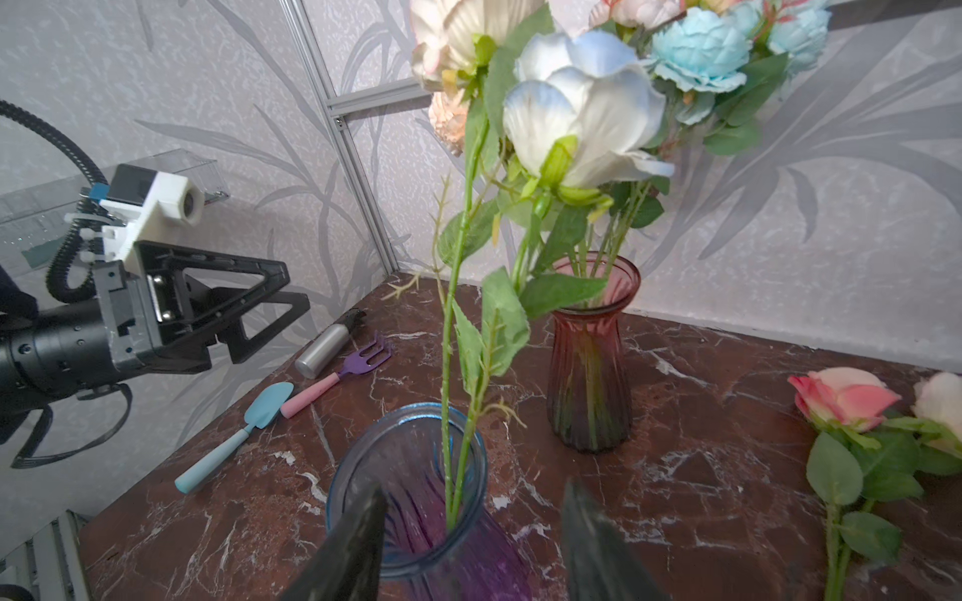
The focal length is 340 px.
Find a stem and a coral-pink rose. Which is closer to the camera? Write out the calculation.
Stem: at (476, 151), depth ≈ 20.0 cm
Coral-pink rose: at (843, 395), depth ≈ 35.8 cm
Depths: 20.0 < 35.8
Closer: stem
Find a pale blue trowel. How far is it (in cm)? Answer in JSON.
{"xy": [262, 411], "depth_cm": 59.3}
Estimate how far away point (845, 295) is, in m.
0.45
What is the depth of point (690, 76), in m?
0.24
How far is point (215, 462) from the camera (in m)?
0.53
